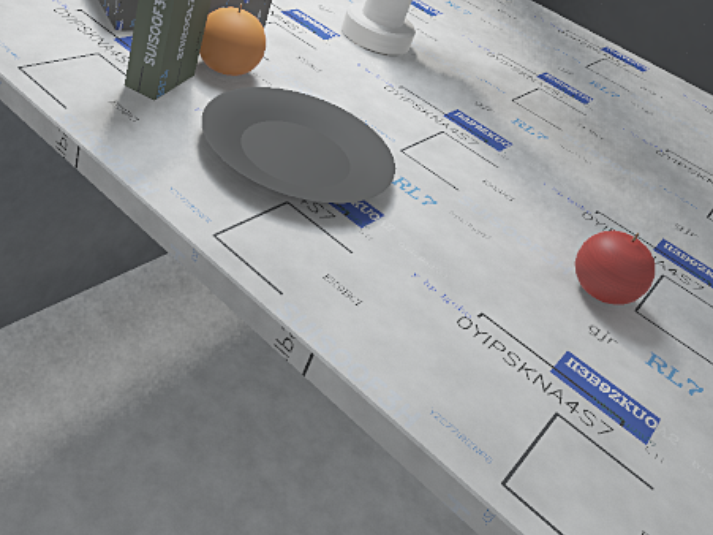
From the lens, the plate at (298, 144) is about 774 mm away.
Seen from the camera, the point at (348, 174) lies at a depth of 761 mm.
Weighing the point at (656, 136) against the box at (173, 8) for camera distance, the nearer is the box at (173, 8).
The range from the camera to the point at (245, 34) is 799 mm.
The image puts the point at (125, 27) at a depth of 845 mm.
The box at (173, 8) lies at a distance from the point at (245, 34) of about 122 mm.
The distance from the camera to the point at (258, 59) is 826 mm.
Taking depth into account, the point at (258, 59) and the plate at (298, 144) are 131 mm apart.
